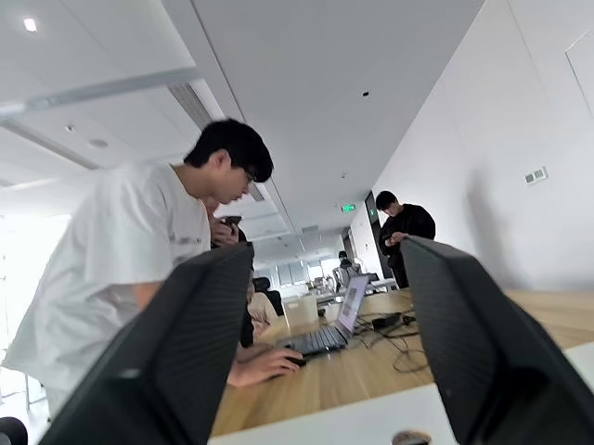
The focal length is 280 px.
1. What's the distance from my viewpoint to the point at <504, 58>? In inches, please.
61.4 in
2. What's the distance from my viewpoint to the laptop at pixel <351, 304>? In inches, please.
44.7 in
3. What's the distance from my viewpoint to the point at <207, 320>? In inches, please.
2.7 in
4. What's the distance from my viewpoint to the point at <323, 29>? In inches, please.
62.6 in
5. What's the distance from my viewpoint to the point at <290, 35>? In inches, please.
62.7 in
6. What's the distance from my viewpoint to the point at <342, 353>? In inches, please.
34.3 in
